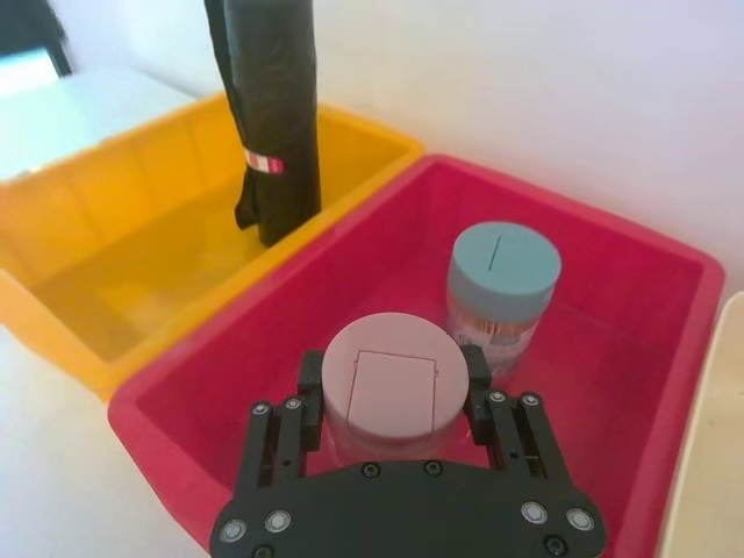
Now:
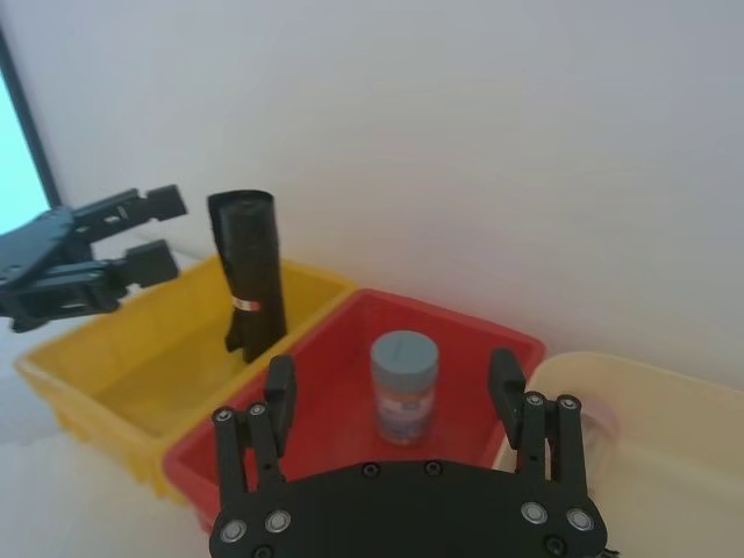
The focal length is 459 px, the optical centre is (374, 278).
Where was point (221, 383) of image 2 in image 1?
[229, 269]
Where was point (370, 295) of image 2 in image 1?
[445, 165]
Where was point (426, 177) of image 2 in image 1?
out of view
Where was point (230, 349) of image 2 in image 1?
[242, 225]
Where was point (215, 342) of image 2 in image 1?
[226, 213]
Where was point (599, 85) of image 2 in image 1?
out of view
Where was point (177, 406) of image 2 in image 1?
[169, 296]
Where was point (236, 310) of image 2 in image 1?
[249, 171]
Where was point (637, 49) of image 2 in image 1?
out of view
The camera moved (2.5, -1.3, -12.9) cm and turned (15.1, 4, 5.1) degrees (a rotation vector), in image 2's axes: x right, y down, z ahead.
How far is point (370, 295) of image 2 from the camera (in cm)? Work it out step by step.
In image 1: (445, 165)
Lens distortion: small
With the camera's turn undone = (445, 165) rotated by (-15.1, -4, -5.1) degrees = (406, 284)
Parallax in x = 406 - 370 = 36 px
Pixels from centre = 406 - 374 = 32 px
Depth = (focal length · move right - pixels from centre · move ahead) / parallax = (459 · 2.5 - 32 · (-12.9)) / 36 = (1147.5 - (-412.8)) / 36 = 1560.3 / 36 = 43.3 cm
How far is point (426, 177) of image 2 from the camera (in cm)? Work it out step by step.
In image 1: out of view, so can't triangulate
Depth by eye ≈ 39.6 cm
